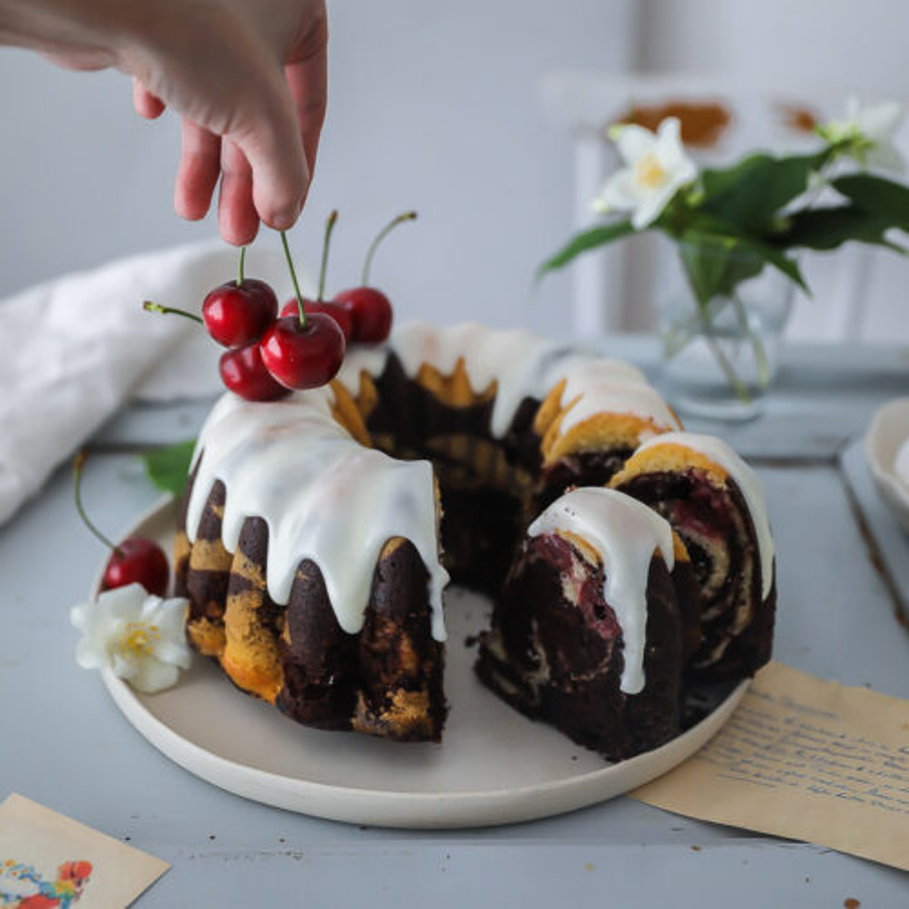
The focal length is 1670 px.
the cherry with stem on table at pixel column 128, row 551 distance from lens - 673 millimeters
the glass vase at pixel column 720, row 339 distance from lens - 864 millimeters
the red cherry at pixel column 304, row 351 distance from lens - 608 millimeters
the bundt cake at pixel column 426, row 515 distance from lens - 580 millimeters
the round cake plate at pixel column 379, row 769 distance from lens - 588 millimeters
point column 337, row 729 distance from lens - 598 millimeters
